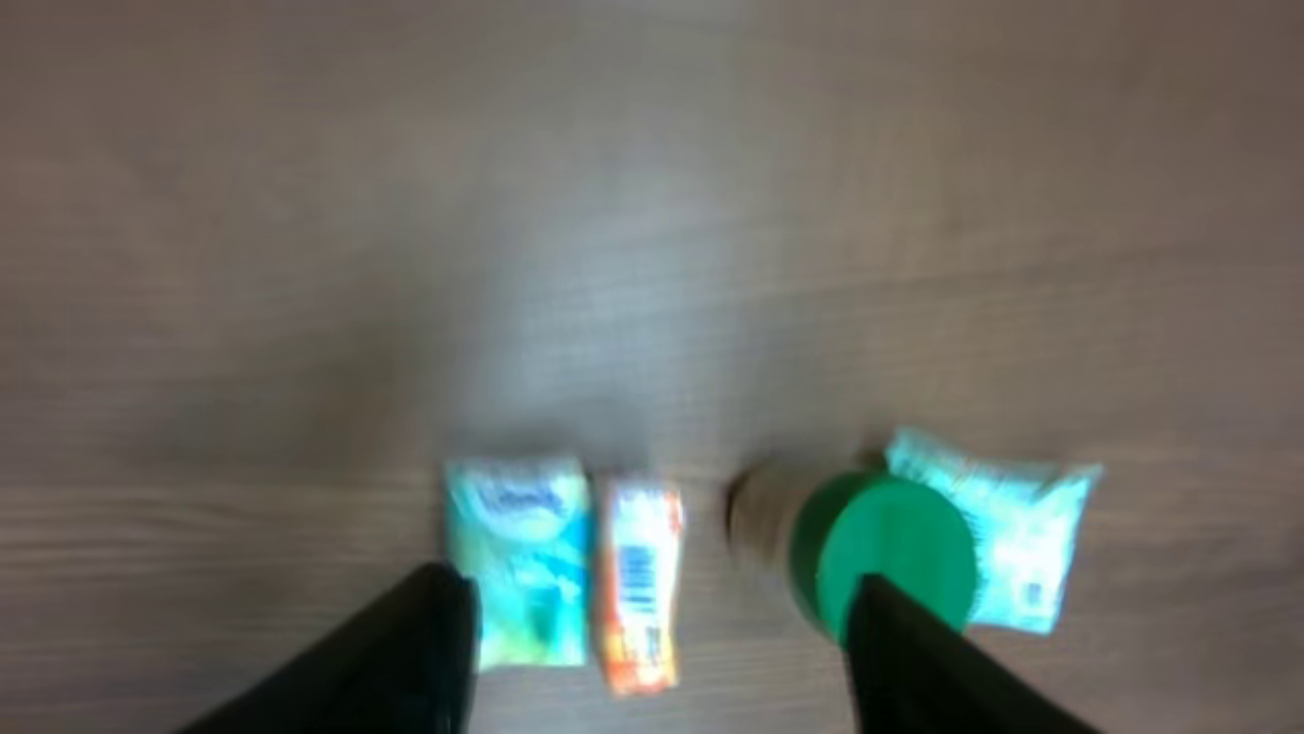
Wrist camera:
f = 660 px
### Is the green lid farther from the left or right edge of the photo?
left

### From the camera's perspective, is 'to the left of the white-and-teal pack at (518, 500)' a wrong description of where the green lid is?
yes

